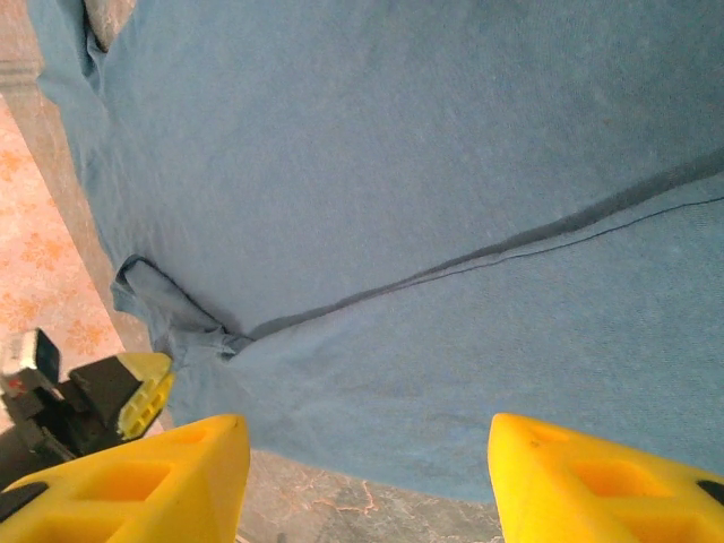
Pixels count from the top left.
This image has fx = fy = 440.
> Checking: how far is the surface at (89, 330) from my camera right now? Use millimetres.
around 672 millimetres
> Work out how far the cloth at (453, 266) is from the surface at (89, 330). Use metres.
around 0.678 metres
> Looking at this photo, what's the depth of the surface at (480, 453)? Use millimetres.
around 214 millimetres
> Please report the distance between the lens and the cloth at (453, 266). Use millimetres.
around 185 millimetres
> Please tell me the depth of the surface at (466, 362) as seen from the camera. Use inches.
around 7.8 inches
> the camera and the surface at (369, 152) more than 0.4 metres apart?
no
